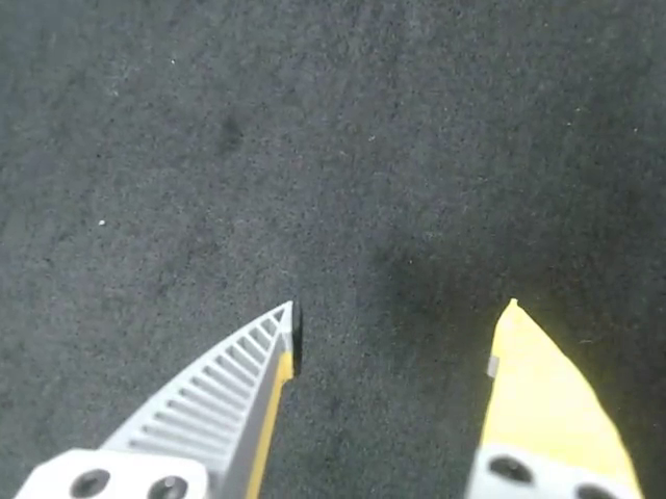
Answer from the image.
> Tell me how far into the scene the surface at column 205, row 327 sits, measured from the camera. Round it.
0.18 m
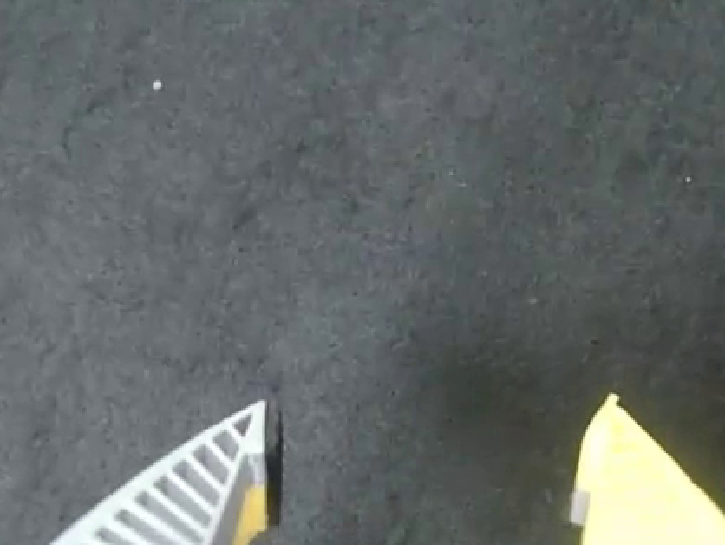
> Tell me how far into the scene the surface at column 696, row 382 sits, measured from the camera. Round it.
0.17 m
